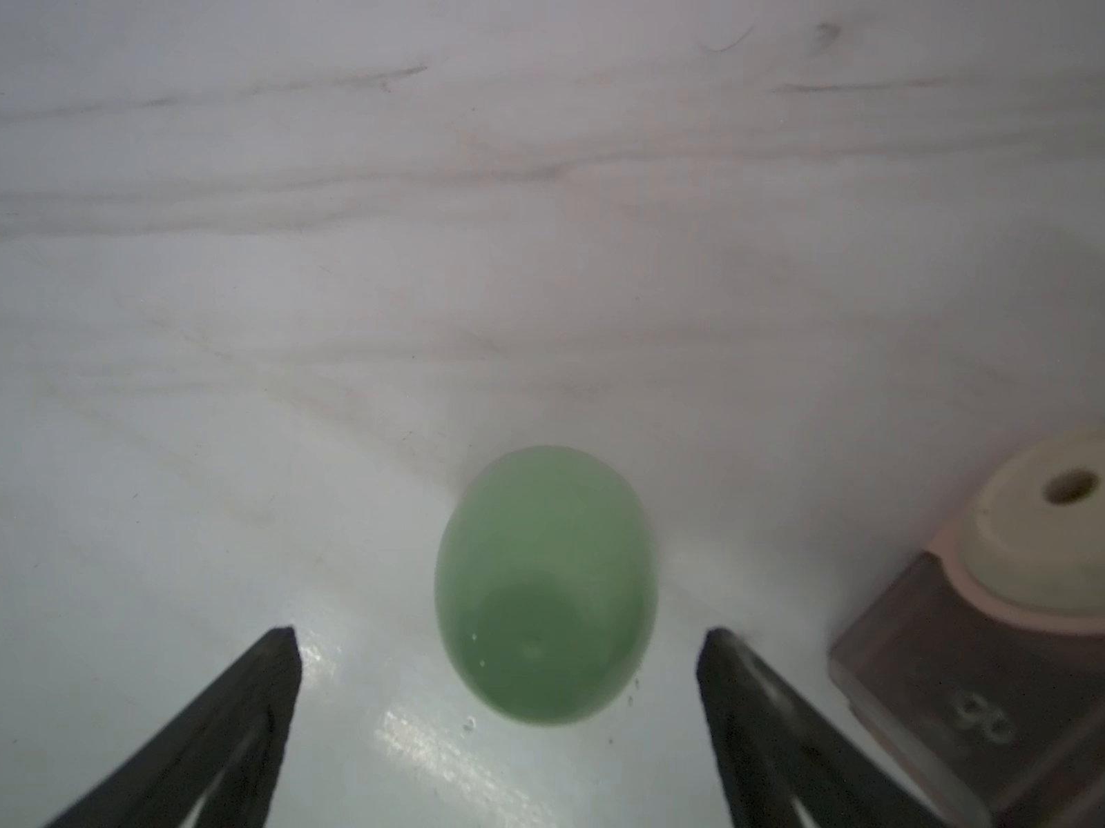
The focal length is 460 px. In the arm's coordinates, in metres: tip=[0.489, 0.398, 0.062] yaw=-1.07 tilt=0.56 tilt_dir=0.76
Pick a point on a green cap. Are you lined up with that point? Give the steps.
Green cap: at (545, 573)
Where the gripper would land: (498, 661)
Error right in the image ≈ 0.010 m
Error up in the image ≈ 0.018 m
Image right, in the arm's axes = (cos(yaw), sin(yaw)) = (cos(-1.07), sin(-1.07)) = (0.480, -0.877)
Image up, in the arm's axes = (-sin(yaw), cos(yaw)) = (0.877, 0.480)
Move = error right × image right + error up × image up = 0.010 × (0.480, -0.877) + 0.018 × (0.877, 0.480) = (0.021, 0.000) m
New position = tip + move = (0.489, 0.398) + (0.021, 0.000) = (0.510, 0.398) m
Distance to move = √(0.021² + 0.000²) = 0.021 m
Lined up (within 0.02 m)? 0.021 ≥ 0.02, so no
